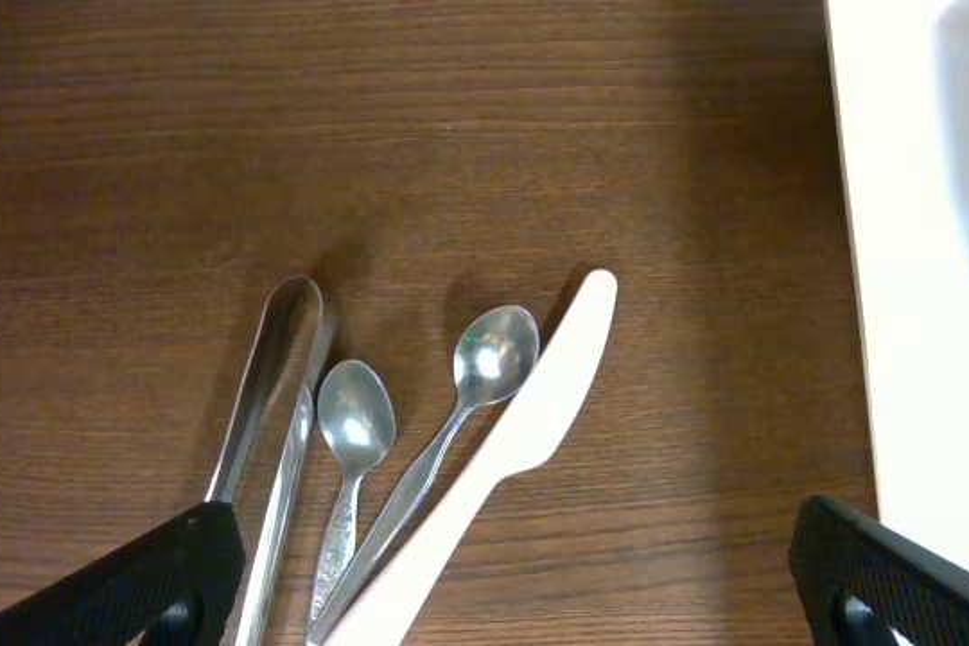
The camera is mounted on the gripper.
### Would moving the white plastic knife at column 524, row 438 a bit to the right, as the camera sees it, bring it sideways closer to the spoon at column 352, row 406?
no

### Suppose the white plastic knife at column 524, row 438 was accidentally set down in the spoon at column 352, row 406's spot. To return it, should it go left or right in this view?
right

